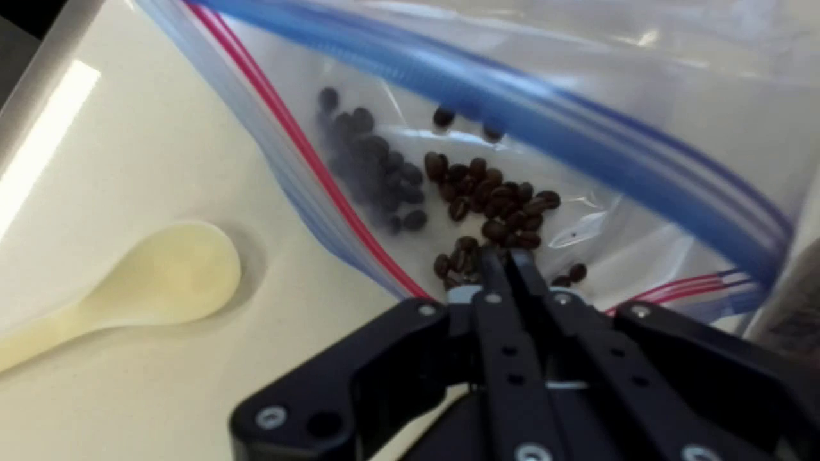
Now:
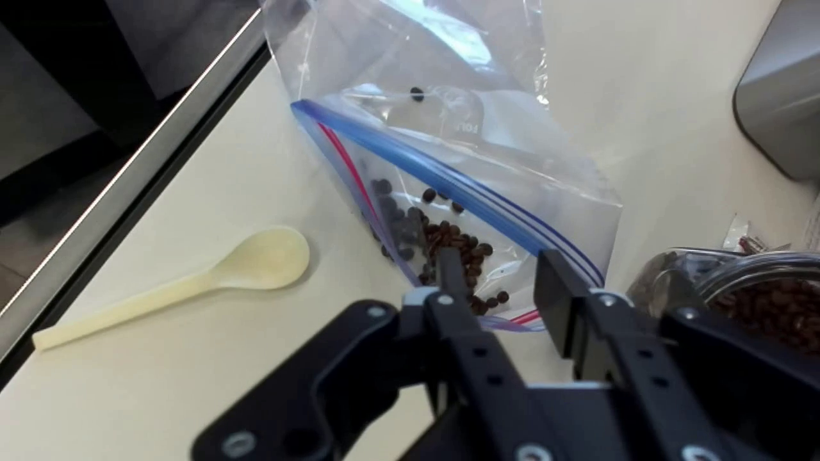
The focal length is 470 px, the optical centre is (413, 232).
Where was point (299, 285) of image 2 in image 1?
[236, 308]
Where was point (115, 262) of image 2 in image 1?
out of view
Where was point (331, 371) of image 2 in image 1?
on the gripper
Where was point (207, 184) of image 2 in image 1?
[67, 160]
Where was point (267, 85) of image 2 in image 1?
out of view
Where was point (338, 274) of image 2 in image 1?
[299, 284]
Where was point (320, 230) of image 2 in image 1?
[263, 216]
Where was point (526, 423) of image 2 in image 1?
on the gripper
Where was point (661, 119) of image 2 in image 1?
out of view
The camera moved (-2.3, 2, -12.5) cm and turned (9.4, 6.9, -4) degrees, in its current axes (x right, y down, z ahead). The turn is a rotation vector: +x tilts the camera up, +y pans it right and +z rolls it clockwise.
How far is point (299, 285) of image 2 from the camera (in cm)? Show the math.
In image 1: (236, 308)
Lens distortion: small
With the camera's turn undone = (236, 308) rotated by (-9.4, -6.9, 4) degrees = (151, 381)
Parallax in x = 151 - 299 = -148 px
Pixels from centre = 151 - 413 = -262 px
Depth = (focal length * move right - pixels from centre * move ahead) / parallax = (470 * (-2.3) - (-262) * (-12.5)) / (-148) = (-1081 - 3275) / (-148) = -4356 / (-148) = 29.4 cm
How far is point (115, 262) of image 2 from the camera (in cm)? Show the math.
In image 1: out of view, so can't triangulate
Depth ~ 26.6 cm
